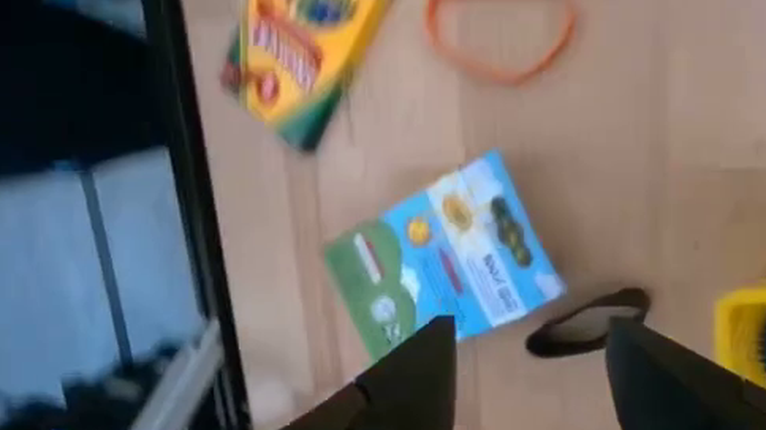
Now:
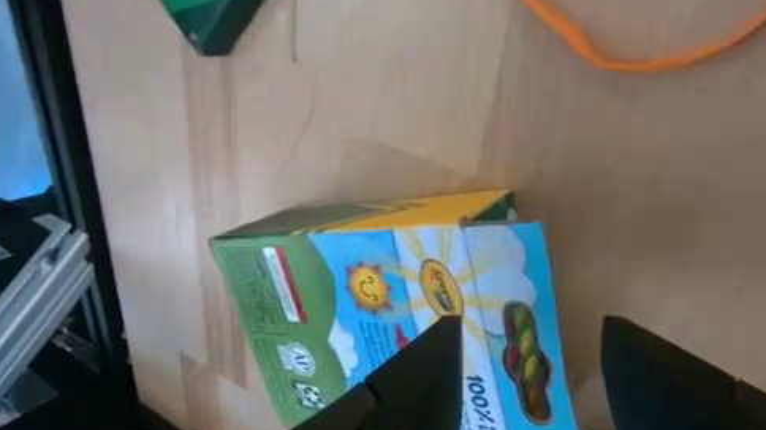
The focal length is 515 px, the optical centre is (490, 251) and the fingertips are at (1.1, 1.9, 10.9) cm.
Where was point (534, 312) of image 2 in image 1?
[506, 196]
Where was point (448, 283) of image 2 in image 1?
[459, 205]
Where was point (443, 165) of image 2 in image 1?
[445, 161]
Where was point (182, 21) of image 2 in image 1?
[287, 136]
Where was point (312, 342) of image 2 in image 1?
[391, 289]
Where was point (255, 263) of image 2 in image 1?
[350, 251]
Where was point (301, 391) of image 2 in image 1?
[388, 331]
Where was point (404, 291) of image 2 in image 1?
[438, 223]
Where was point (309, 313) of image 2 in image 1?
[386, 269]
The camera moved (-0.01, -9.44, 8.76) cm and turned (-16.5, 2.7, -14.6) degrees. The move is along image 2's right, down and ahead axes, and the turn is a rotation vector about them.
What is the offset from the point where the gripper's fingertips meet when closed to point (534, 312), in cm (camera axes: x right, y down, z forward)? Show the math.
Same point in image 1: (506, 196)
Lens distortion: small
With the camera's turn undone = (506, 196) rotated by (16.5, -2.7, 14.6) degrees = (516, 42)
Disparity in y = 42 − 312 = -270 px
Pixels from centre = 42 − 251 = -209 px
Depth = (focal length × move down − pixels from centre × move ahead) / disparity = (515 × (-9.44) − (-209) × 8.76) / (-270) = (-4861.6 − (-1830.84)) / (-270) = -3030.76 / (-270) = 11.2 cm
Right of the camera = (x − centre x) × depth / focal length = (534 − 490) × 11.2 / 515 = 1.0 cm
Down from the camera = (y − centre y) × depth / focal length = (312 − 251) × 11.2 / 515 = 1.3 cm
From the fingertips = (right, down, depth) − fingertips = (1.0, 1.3, 11.2) − (1.1, 1.9, 10.9) = (-0.1, -0.6, 0.3) cm
If I closed now, would that point be between the fingertips? yes
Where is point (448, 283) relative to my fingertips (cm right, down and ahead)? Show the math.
Same point in image 1: (459, 205)
Lens distortion: small
With the camera's turn undone = (459, 205) rotated by (16.5, -2.7, 14.6) degrees = (465, 38)
Disparity in y = 38 − 283 = -245 px
Pixels from centre = 38 − 251 = -213 px
Depth = (focal length × move down − pixels from centre × move ahead) / disparity = (515 × (-9.44) − (-213) × 8.76) / (-245) = (-4861.6 − (-1865.88)) / (-245) = -2995.72 / (-245) = 12.2 cm
Right of the camera = (x − centre x) × depth / focal length = (448 − 490) × 12.2 / 515 = -1.0 cm
Down from the camera = (y − centre y) × depth / focal length = (283 − 251) × 12.2 / 515 = 0.8 cm
From the fingertips = (right, down, depth) − fingertips = (-1.0, 0.8, 12.2) − (1.1, 1.9, 10.9) = (-2.1, -1.1, 1.3) cm
If I closed now, would that point be between the fingertips? no
